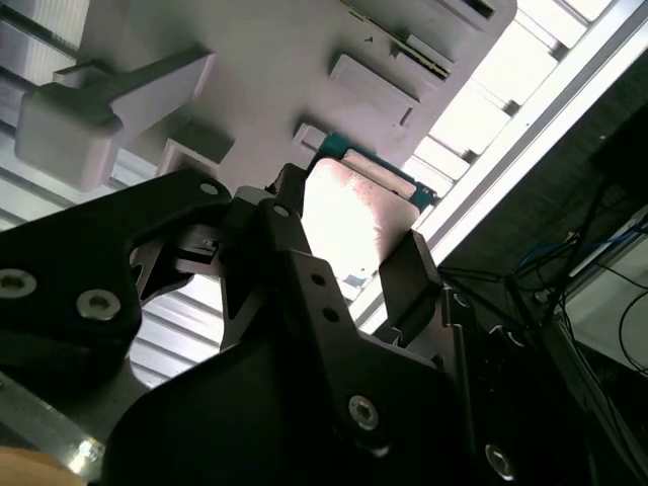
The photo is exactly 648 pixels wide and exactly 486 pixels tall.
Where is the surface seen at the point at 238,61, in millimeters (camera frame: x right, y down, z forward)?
(-52, -111, 248)

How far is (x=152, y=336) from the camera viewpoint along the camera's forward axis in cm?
39.5

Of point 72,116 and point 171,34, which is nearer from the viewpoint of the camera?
point 72,116

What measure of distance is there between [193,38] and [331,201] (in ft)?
0.551

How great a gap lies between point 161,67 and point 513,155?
0.746ft

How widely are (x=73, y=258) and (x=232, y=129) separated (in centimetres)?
21.6

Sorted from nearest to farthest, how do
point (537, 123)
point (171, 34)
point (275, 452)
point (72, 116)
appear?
point (275, 452)
point (72, 116)
point (171, 34)
point (537, 123)

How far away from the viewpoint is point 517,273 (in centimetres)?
122.7

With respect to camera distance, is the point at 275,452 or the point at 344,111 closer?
the point at 275,452

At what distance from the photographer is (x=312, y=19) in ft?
0.766

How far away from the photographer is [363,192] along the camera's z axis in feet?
0.469

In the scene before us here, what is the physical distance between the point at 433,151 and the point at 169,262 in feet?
0.720

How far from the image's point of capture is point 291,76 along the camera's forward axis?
0.251m

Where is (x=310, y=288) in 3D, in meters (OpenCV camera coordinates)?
(-0.003, 0.010, 0.086)

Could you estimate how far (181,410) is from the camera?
0.059 m

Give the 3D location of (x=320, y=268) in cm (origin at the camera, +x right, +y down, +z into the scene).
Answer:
(-0.1, 0.7, 9.4)

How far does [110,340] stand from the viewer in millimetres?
62

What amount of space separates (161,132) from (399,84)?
6.43 inches

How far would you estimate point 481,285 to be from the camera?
1.286 metres

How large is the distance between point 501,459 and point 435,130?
0.235 m

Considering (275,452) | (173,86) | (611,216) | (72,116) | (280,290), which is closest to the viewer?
(275,452)

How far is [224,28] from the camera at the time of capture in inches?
9.39

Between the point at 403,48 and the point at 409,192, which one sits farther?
the point at 403,48
